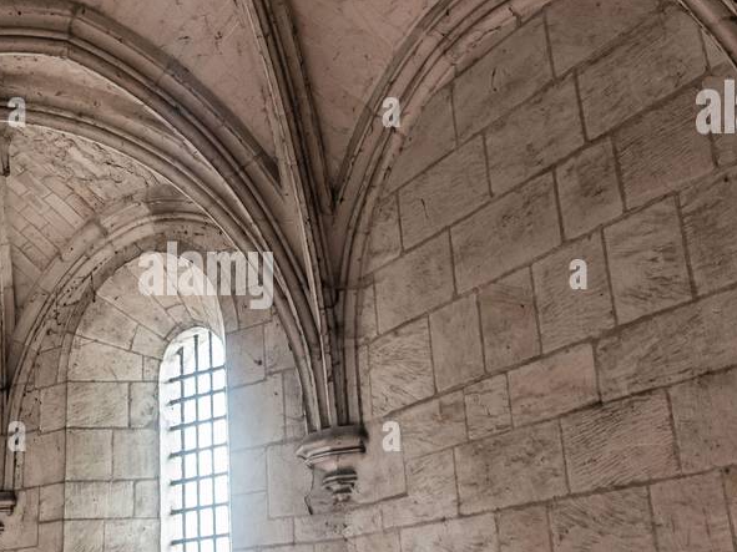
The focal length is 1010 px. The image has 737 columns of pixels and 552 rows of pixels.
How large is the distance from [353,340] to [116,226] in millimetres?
3220

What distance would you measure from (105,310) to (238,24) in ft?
11.9

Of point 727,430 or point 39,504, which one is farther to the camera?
point 39,504

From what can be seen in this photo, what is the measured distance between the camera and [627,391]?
5211 millimetres

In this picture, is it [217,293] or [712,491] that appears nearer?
[712,491]

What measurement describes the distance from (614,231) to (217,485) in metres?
4.89

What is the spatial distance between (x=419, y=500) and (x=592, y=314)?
169 cm

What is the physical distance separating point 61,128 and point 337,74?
252 centimetres

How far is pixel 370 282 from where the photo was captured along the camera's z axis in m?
7.14

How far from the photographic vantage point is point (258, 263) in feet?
24.8

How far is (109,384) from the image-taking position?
374 inches

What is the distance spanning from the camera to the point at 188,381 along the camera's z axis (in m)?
9.53

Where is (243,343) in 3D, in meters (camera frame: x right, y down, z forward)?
(-1.01, 0.55, 8.11)

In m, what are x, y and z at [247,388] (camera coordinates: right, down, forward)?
(-0.97, 0.90, 7.98)

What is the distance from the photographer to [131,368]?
963 centimetres

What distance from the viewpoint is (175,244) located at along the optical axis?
29.8 feet

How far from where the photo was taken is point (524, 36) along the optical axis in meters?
6.27

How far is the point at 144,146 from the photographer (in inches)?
314

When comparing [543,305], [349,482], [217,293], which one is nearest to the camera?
[543,305]

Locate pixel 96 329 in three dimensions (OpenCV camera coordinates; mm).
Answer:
(-2634, 515, 9514)

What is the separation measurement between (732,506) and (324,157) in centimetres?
381

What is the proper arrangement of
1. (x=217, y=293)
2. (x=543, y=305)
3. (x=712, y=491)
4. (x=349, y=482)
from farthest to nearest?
(x=217, y=293) > (x=349, y=482) > (x=543, y=305) > (x=712, y=491)

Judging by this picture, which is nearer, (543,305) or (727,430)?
(727,430)
